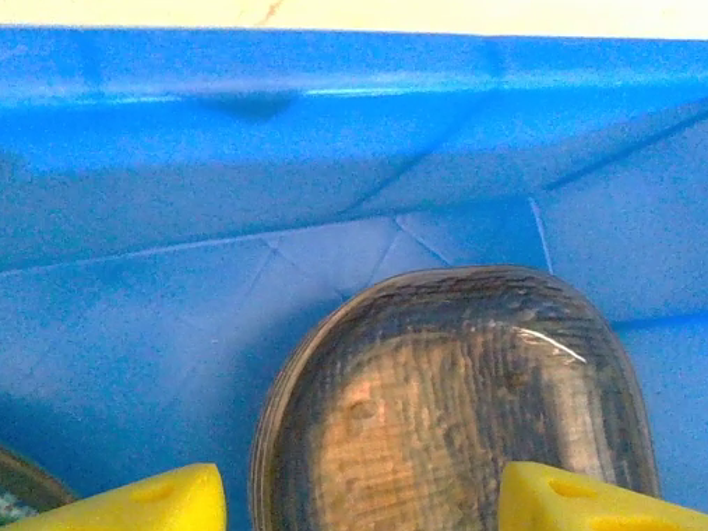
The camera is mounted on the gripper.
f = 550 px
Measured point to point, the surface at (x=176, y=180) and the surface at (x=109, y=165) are 1.8cm apart.
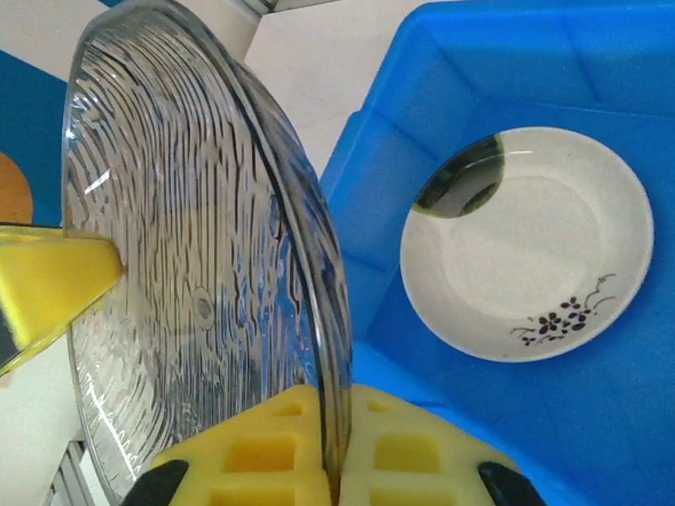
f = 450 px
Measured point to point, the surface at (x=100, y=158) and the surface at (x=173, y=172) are 3.8cm apart.
